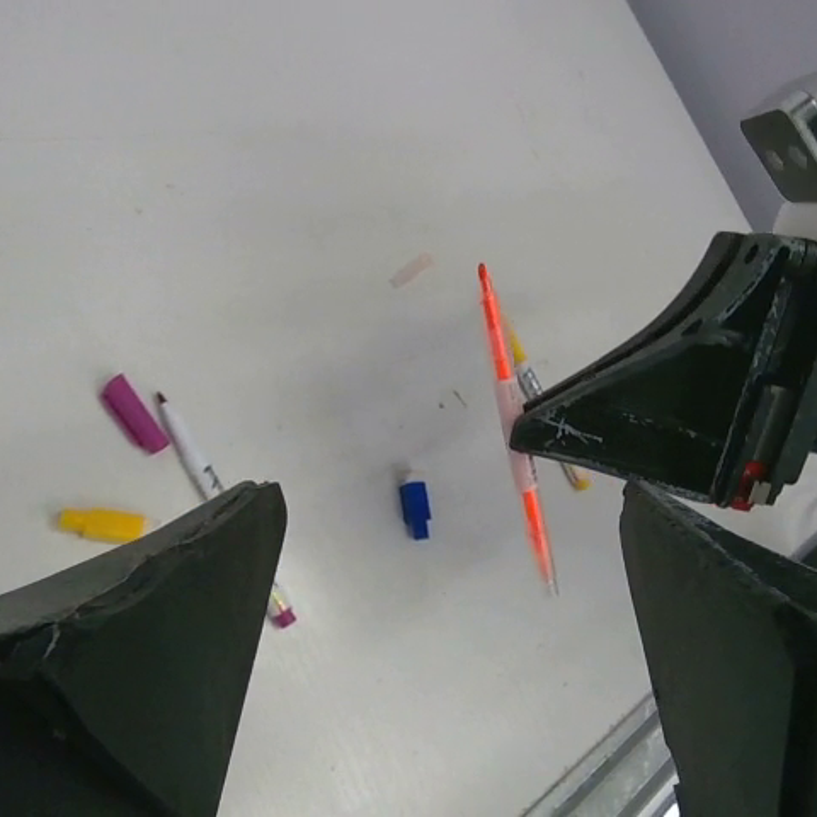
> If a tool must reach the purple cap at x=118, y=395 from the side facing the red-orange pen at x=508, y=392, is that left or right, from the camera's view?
right
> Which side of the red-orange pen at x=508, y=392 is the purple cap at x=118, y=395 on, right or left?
left
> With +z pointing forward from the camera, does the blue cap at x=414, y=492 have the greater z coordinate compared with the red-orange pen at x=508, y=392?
yes
